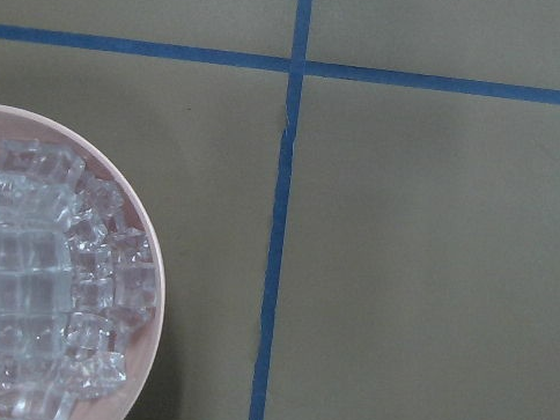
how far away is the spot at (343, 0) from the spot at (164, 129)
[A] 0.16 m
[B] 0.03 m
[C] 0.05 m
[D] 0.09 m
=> A
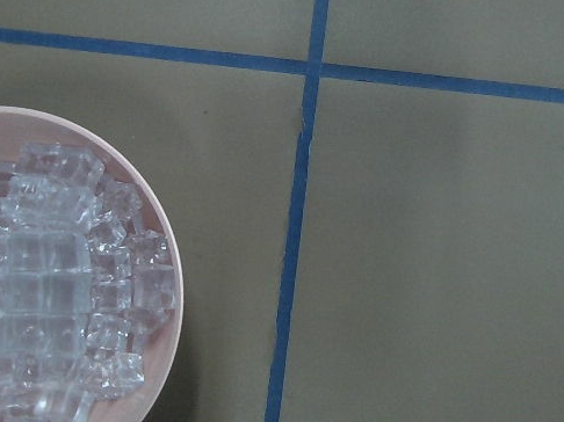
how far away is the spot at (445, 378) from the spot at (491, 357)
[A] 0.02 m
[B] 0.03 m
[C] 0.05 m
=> B
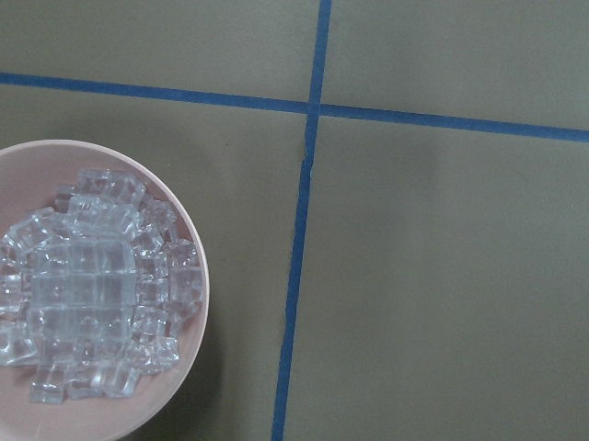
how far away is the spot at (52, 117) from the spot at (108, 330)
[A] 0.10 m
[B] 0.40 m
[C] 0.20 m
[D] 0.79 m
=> C
